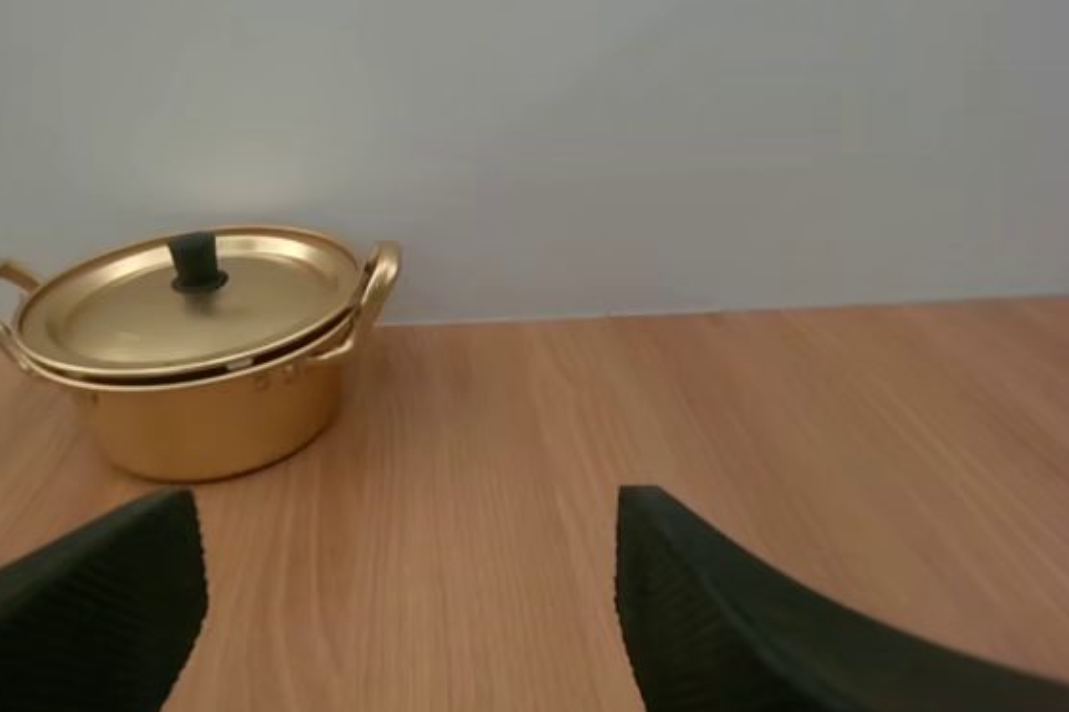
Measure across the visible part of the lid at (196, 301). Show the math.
Real size ~ 16.2 cm
Opposite edges: (14, 330), (361, 275)
Size in pixels = sqrt((361 - 14)**2 + (330 - 275)**2) = 351 px
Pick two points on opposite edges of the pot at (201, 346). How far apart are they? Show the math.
Real size ~ 11.9 cm
Opposite edges: (175, 236), (209, 478)
Size in pixels = sqrt((209 - 175)**2 + (478 - 236)**2) = 244 px
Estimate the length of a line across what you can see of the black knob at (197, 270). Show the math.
Real size ~ 3.0 cm
Opposite edges: (194, 232), (200, 292)
Size in pixels = sqrt((200 - 194)**2 + (292 - 232)**2) = 60 px
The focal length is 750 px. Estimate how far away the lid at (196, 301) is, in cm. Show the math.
Distance from the camera = focal length * real size / size in pixels = 750 * 16.2 / 351 = 34.6 cm
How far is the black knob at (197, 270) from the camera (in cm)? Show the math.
Distance from the camera = focal length * real size / size in pixels = 750 * 3.0 / 60 = 37.5 cm
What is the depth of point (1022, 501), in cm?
33.9
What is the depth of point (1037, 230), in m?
0.499
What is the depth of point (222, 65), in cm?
41.2
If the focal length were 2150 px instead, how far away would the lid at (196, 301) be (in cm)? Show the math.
Distance from the camera = focal length * real size / size in pixels = 2150 * 16.2 / 351 = 99.2 cm
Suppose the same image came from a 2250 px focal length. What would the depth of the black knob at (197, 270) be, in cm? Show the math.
Distance from the camera = focal length * real size / size in pixels = 2250 * 3.0 / 60 = 112.5 cm
